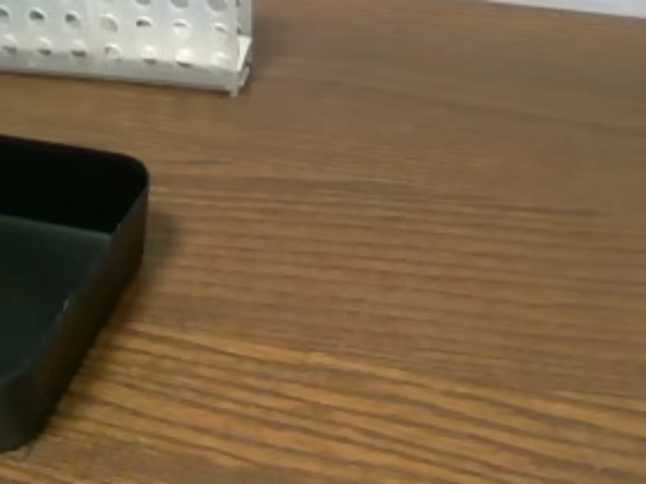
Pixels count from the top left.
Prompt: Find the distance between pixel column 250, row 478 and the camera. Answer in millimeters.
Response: 270 millimeters

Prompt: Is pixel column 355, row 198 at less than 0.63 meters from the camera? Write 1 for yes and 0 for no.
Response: 1

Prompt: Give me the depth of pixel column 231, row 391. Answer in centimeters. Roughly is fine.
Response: 30 centimeters

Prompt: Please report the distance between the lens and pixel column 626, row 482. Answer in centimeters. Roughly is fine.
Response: 27 centimeters

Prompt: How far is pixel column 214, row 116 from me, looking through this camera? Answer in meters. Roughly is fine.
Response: 0.45 meters

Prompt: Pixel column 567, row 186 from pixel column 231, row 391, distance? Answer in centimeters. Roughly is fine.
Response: 21 centimeters

